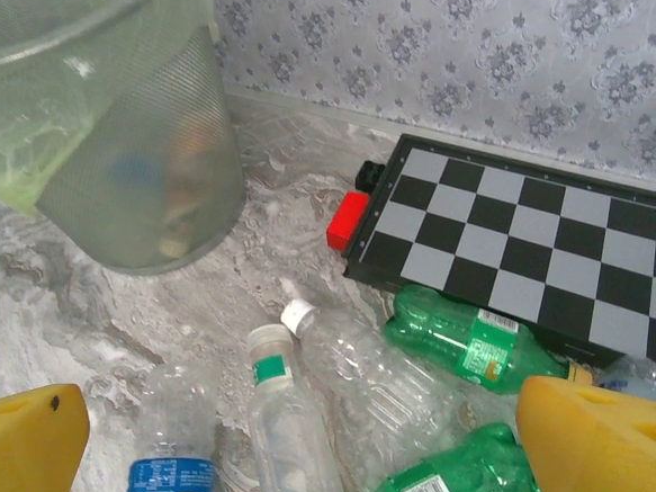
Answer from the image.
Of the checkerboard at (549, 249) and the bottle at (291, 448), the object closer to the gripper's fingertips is the bottle.
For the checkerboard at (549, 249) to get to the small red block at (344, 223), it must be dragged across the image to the left.
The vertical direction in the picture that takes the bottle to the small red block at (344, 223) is up.
